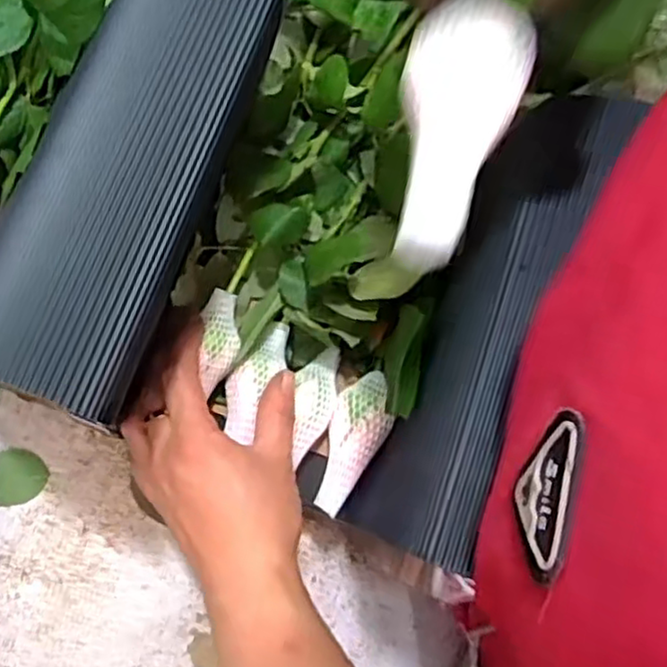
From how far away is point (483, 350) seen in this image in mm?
308

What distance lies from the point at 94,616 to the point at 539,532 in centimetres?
32.9

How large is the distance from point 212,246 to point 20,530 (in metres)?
0.227

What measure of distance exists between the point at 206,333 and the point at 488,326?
14.8 cm

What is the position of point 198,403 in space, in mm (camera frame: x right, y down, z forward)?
(-70, 36, 337)

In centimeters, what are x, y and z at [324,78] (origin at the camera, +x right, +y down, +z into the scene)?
(-0.7, -14.7, 39.1)

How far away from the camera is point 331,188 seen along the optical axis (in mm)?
417

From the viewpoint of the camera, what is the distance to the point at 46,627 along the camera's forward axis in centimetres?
41.4

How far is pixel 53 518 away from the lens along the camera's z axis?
42.7 cm

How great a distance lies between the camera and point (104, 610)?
423 mm

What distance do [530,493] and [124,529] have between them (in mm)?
305

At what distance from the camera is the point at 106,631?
420 millimetres

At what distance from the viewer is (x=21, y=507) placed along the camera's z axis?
0.425 meters

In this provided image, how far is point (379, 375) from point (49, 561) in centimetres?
24.6

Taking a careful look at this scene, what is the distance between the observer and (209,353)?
0.368 m

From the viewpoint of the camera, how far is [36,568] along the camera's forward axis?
1.378ft

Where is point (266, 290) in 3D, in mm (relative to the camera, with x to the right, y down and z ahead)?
(-43, -26, 409)
